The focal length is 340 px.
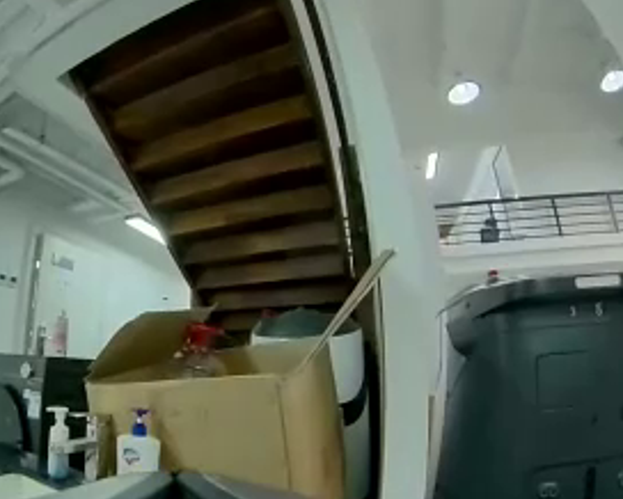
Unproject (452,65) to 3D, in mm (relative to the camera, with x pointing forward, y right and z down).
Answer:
(4123, 1743, -2146)

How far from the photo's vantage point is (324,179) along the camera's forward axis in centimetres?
216.9

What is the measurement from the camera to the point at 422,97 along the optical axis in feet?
15.177

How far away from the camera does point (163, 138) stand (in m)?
1.990

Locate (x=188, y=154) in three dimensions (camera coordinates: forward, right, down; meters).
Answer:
(1.983, -0.697, -0.589)

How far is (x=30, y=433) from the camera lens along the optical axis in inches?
33.96

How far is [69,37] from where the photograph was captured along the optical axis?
128.2 centimetres

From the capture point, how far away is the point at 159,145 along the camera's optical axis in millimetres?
1985

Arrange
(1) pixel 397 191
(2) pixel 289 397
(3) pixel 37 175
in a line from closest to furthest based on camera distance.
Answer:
(2) pixel 289 397, (1) pixel 397 191, (3) pixel 37 175

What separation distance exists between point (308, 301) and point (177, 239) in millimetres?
1093

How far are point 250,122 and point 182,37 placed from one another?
0.567 metres

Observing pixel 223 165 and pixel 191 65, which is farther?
pixel 223 165

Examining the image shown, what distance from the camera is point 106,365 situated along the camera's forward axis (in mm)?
700

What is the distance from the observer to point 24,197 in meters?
2.314

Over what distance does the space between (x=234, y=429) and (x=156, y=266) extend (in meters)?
3.943

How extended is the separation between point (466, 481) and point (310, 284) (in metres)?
1.961

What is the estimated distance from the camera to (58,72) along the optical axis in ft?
4.699

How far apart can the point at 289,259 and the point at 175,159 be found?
108.2 centimetres

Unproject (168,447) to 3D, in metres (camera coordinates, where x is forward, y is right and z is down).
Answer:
(0.578, -0.265, 0.398)

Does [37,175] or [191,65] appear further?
[37,175]

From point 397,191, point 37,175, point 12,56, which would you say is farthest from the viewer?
point 37,175

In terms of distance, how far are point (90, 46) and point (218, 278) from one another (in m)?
1.818

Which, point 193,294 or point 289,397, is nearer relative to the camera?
point 289,397
